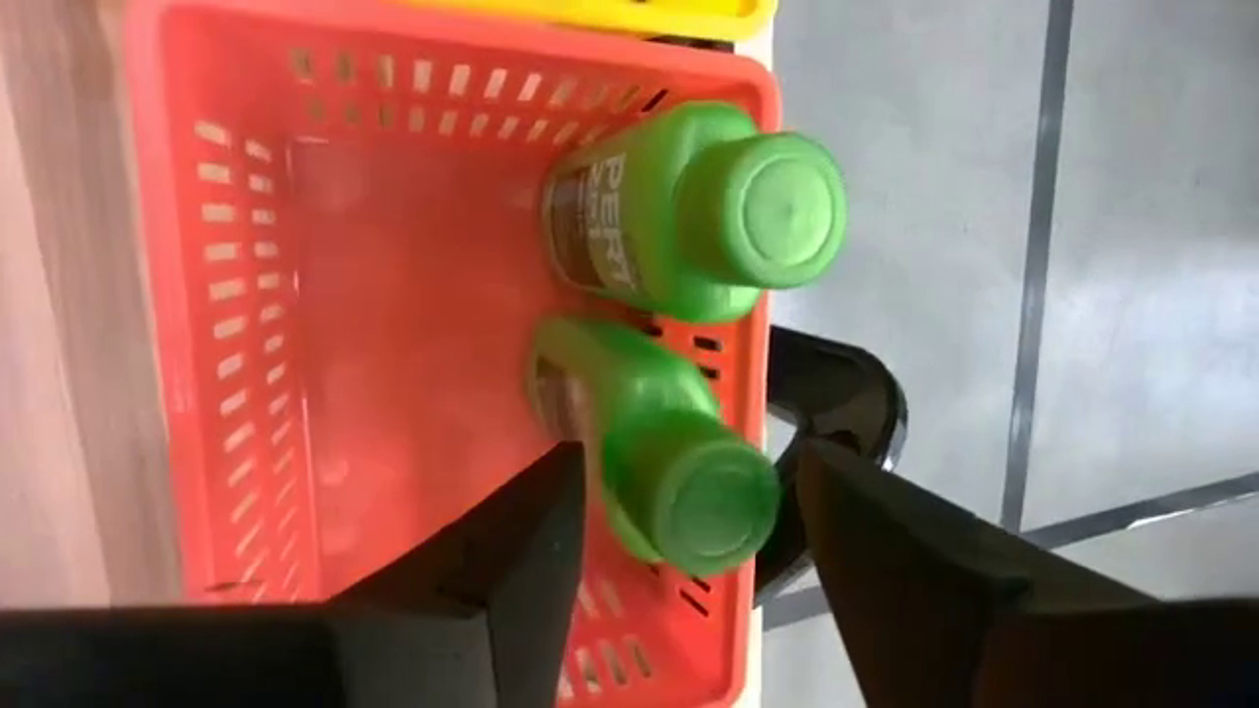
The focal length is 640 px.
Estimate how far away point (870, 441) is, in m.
0.178
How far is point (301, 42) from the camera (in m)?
0.108
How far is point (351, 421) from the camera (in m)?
0.166
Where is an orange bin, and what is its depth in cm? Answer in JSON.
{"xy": [357, 126], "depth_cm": 14.8}
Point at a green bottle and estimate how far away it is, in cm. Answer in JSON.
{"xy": [622, 400], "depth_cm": 11.7}
